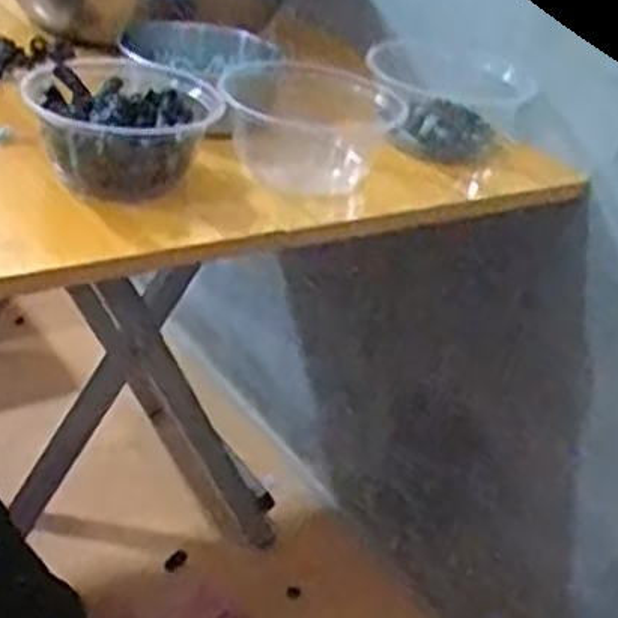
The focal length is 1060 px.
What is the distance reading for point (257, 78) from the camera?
0.929m

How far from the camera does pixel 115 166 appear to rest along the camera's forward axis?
0.736 metres

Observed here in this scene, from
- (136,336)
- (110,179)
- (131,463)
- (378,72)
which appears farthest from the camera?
(131,463)

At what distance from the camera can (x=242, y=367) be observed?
5.000 ft

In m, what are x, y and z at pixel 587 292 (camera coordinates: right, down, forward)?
(0.239, -0.014, 0.935)

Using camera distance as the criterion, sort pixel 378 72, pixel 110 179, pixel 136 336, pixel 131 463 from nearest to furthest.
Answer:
pixel 110 179 → pixel 378 72 → pixel 136 336 → pixel 131 463

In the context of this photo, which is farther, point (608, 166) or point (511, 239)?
point (511, 239)

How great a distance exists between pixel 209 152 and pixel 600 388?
414 mm

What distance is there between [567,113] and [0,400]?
818 mm

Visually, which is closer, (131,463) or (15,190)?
(15,190)

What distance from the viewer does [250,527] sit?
1.199 m

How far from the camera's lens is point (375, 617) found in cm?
115.3

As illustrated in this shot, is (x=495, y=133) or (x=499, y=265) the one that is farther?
(x=499, y=265)

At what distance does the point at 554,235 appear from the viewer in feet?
3.117

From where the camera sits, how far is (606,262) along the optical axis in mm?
912

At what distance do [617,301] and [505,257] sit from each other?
12.6 cm

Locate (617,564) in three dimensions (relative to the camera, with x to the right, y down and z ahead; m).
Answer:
(0.276, 0.230, 0.972)

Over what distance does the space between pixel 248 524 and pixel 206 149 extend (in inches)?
21.58

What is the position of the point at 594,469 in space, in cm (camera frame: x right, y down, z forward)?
(26.0, 14.7, 98.7)

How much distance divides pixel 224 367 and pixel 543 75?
0.745 meters

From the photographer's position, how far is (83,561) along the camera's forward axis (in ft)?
3.502

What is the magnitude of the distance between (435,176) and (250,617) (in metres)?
0.502

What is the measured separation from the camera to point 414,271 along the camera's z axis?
1115 mm
